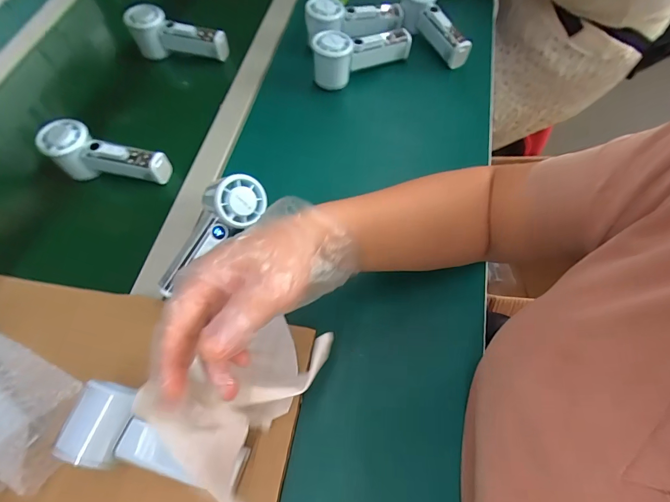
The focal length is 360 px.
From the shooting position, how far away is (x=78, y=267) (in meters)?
0.540

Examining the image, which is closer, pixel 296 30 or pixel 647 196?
pixel 647 196

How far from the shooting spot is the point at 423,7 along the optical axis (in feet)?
1.811

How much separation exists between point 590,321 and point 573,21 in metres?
0.742

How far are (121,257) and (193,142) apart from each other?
942mm

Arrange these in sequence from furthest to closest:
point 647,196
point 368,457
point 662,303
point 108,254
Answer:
point 108,254 > point 368,457 > point 647,196 > point 662,303

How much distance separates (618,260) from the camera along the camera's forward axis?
22.2cm

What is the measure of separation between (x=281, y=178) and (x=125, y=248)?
30.2cm

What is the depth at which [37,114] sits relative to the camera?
84.9 cm

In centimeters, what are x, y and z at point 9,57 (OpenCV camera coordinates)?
(-66.7, -39.5, 75.7)

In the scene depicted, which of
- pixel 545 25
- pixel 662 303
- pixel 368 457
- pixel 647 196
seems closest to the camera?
pixel 662 303

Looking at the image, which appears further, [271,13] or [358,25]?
[271,13]

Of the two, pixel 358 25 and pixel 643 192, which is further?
pixel 358 25

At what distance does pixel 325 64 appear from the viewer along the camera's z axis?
19.87 inches

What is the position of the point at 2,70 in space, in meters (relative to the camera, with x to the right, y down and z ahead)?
(-0.671, -0.362, 0.745)

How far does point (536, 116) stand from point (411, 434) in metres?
0.775

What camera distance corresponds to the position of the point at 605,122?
863mm

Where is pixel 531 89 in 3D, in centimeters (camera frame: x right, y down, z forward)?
(42.1, -34.5, 77.8)

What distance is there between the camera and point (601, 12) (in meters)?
0.660

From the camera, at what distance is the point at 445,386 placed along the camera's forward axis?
376mm

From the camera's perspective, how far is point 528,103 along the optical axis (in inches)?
31.42

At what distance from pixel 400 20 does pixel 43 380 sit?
656 millimetres

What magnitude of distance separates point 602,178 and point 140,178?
496mm
